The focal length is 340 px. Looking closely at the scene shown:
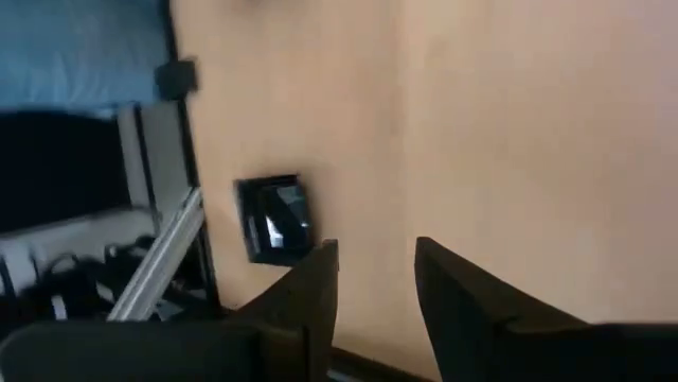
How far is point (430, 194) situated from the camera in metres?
0.186

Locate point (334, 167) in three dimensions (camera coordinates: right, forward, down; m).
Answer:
(-0.004, 0.218, -0.017)

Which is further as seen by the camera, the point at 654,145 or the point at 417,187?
the point at 417,187

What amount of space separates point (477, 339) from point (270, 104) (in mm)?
208

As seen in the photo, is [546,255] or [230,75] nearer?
[546,255]

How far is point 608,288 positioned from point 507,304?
4.78 inches

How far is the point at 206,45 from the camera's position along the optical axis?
264 millimetres

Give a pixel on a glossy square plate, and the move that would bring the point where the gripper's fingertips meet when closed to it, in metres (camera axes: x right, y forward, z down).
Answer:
(277, 216), offset (-0.054, 0.126, -0.002)

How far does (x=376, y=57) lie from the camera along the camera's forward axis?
0.187 metres

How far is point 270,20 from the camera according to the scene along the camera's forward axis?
0.730 ft

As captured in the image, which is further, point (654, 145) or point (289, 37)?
point (289, 37)

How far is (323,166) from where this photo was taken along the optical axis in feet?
0.730

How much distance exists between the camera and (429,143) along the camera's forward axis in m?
0.180

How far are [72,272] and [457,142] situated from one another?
0.500 m

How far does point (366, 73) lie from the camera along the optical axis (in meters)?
0.192

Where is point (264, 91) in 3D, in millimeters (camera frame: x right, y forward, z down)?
(-53, 239, -71)

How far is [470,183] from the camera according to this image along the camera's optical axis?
172 millimetres

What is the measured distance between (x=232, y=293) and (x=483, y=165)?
9.60 inches
